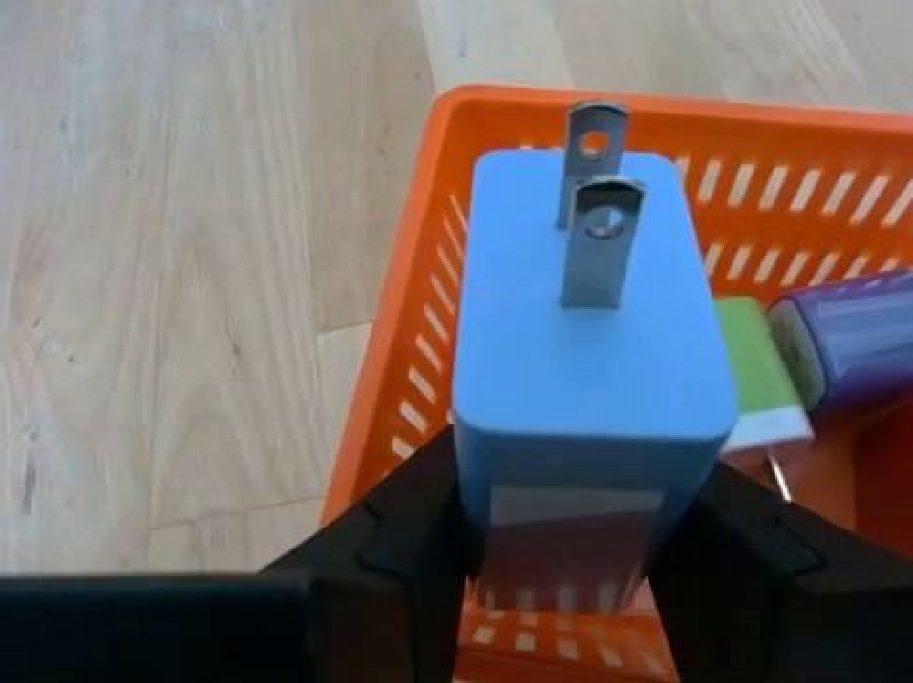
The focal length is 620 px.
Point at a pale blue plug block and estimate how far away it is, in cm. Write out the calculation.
Pixel: (593, 390)
Endpoints: (460, 343), (725, 348)
Apparent size = sqrt((725 - 460)^2 + (348 - 343)^2) = 265 px
Real size: about 2.8 cm
Depth = focal length * real size / apparent size = 620 * 2.8 / 265 = 6.6 cm
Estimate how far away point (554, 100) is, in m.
0.13
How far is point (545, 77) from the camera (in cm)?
21.3
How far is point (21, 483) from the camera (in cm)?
16.2
